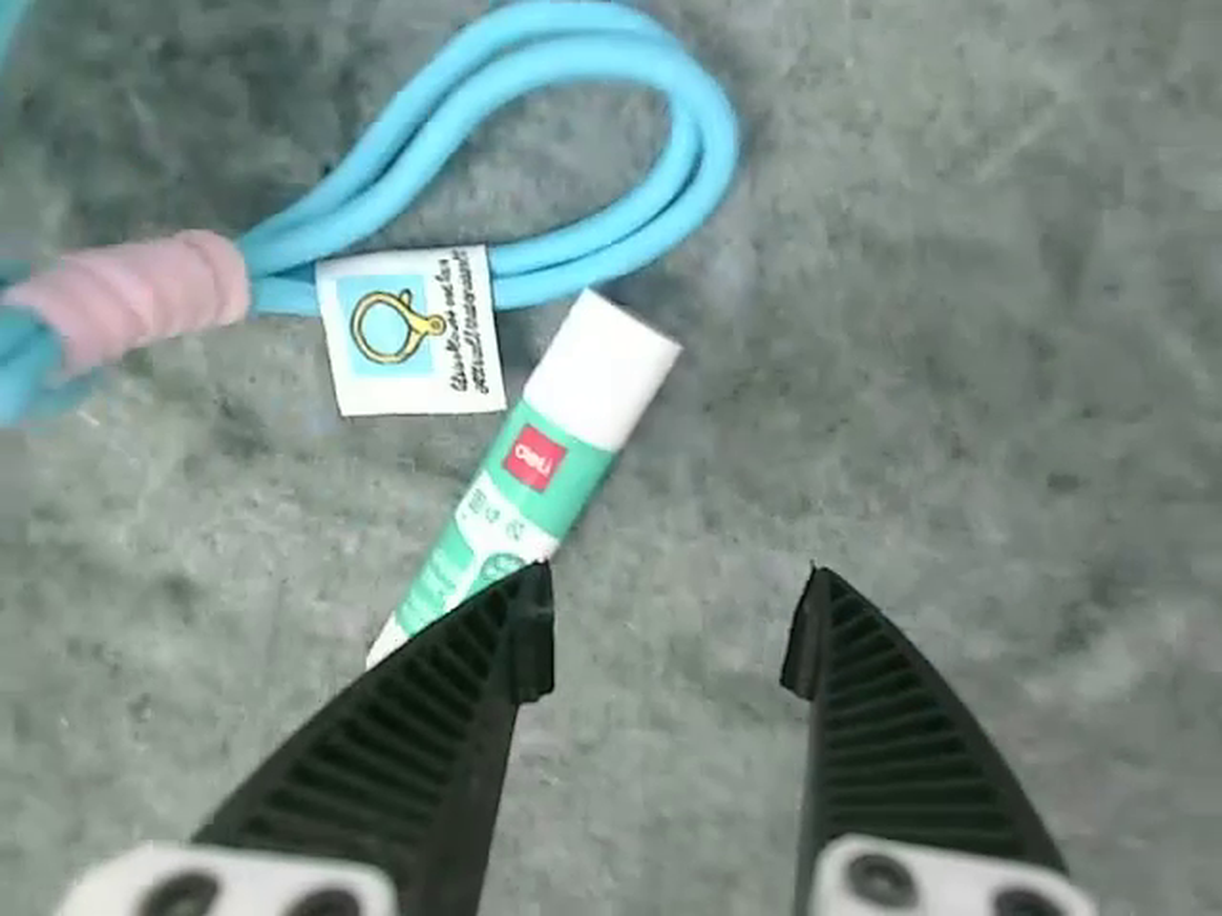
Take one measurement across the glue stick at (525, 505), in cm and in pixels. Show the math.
Real size ≈ 2.1 cm
Edges: (475, 475), (568, 532)
Size in pixels = √((568 − 475)² + (532 − 475)²) = 109 px
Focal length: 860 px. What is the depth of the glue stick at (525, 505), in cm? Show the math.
Distance from the camera = focal length × real size ÷ size in pixels = 860 × 2.1 ÷ 109 = 16.6 cm
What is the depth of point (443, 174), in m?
0.160
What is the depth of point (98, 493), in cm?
17.4
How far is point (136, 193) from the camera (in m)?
0.162
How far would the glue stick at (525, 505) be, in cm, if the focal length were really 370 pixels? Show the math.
Distance from the camera = focal length × real size ÷ size in pixels = 370 × 2.1 ÷ 109 = 7.1 cm
